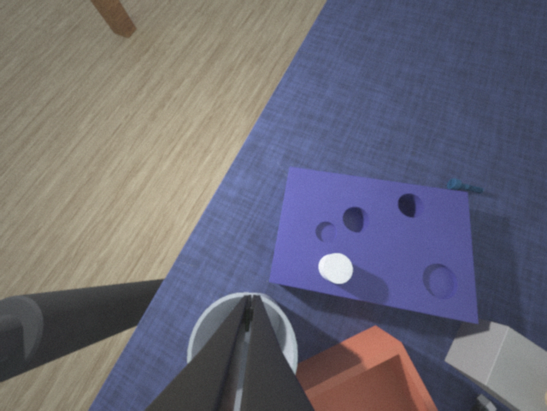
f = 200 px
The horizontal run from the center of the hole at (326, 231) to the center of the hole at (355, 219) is 4 cm.
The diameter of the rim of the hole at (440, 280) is 3 cm.
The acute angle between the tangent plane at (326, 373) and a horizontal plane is 90 deg.
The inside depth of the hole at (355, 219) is 2 cm.
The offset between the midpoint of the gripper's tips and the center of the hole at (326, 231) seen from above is 9 cm.
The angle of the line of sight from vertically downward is 17 deg.
